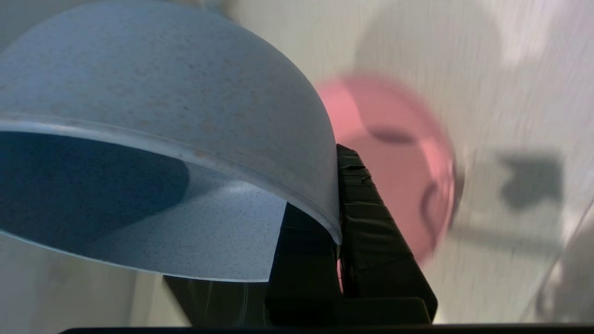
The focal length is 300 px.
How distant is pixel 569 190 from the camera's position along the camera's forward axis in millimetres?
196

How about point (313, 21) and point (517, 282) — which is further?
point (313, 21)

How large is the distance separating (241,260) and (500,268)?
0.619 feet

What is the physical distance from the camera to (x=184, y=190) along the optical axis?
18.2cm

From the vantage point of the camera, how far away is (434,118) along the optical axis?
259mm

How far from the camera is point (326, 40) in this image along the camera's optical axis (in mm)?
346

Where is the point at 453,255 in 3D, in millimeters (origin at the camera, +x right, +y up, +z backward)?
(127, -69, -243)

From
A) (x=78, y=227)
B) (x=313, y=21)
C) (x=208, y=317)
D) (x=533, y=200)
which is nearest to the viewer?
(x=78, y=227)

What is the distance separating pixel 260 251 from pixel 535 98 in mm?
215

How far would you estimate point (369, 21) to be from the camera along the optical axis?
306 mm

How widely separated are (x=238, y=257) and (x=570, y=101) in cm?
23.5

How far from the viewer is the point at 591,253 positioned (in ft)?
0.619

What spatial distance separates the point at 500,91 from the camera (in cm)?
22.4

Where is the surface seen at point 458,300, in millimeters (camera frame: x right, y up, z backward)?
(130, -104, -239)

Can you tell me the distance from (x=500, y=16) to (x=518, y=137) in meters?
0.093

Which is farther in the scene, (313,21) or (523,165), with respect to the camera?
(313,21)

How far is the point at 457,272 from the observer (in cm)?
24.0
